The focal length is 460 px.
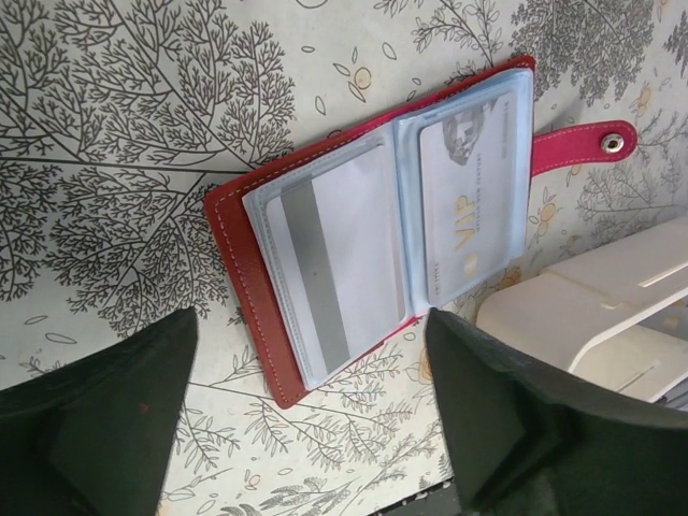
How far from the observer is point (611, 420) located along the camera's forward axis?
6.1cm

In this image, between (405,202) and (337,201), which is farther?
(405,202)

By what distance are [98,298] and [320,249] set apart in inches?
2.96

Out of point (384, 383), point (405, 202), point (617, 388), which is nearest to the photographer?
point (405, 202)

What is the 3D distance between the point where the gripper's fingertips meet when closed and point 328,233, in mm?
35

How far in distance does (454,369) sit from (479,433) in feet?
0.067

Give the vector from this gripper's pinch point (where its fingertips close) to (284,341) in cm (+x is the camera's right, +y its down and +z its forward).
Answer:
(-1.3, 1.2, 2.8)

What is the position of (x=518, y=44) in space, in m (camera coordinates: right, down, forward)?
(0.075, -0.092, 0.203)

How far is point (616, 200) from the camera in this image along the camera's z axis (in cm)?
31.2

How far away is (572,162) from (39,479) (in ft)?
0.823

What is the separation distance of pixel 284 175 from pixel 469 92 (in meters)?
0.086

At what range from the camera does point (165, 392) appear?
11.1cm

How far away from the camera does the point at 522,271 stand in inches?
10.96

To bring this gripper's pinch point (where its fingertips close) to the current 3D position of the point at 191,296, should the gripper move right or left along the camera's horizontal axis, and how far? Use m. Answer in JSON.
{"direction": "left", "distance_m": 0.042}

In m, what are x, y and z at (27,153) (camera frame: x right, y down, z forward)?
(-0.081, -0.027, 0.113)

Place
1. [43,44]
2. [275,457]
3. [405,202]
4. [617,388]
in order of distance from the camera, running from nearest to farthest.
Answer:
[43,44], [405,202], [275,457], [617,388]

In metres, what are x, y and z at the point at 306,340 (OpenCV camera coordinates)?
(-0.015, 0.032, 0.181)

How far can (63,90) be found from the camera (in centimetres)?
11.3

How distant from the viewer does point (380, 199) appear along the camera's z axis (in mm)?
176

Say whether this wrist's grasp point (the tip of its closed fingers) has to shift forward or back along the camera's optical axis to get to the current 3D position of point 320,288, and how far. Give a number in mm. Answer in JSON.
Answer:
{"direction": "forward", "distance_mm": 27}

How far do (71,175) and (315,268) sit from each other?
0.276 ft

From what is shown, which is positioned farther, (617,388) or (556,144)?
(617,388)

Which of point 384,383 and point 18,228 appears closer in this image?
point 18,228

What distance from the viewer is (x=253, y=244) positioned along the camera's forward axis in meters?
0.152

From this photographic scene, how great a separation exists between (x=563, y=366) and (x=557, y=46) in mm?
146

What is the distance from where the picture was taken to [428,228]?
0.649 feet

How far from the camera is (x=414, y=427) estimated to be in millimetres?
274
